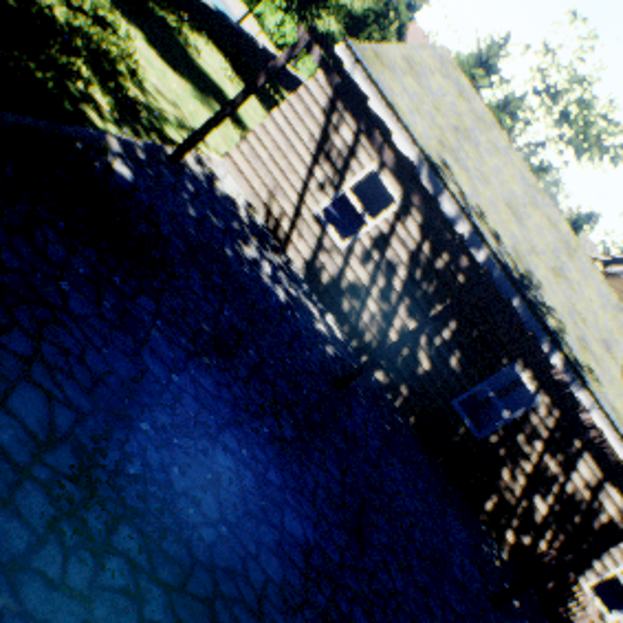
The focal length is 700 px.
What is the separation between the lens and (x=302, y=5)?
92.3 ft

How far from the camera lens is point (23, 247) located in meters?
6.70

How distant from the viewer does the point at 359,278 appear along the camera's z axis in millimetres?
15077

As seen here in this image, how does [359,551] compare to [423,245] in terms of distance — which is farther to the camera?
[423,245]

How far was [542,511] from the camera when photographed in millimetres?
14962

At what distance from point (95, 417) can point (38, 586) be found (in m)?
1.85

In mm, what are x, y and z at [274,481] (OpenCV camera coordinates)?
(-439, 1986, 8029)

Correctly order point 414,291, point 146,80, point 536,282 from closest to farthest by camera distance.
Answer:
point 146,80
point 414,291
point 536,282

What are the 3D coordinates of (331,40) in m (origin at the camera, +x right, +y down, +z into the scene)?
(0.94, -13.12, 36.13)

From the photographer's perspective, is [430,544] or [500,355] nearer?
[430,544]

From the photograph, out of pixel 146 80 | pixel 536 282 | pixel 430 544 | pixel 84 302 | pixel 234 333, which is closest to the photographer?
pixel 84 302

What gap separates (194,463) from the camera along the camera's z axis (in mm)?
6827

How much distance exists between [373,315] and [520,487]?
4.89 metres

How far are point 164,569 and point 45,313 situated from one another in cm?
252

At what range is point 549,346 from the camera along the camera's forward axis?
1415 centimetres

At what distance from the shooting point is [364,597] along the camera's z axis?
810 centimetres

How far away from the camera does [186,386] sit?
7681 millimetres

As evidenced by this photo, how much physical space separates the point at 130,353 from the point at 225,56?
776 inches

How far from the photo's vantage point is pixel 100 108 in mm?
10809

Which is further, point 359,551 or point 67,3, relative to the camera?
point 67,3

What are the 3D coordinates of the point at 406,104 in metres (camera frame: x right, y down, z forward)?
(1.99, -4.31, 15.47)

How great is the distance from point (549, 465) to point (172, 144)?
9.98 meters

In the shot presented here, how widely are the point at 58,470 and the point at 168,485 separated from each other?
4.20ft
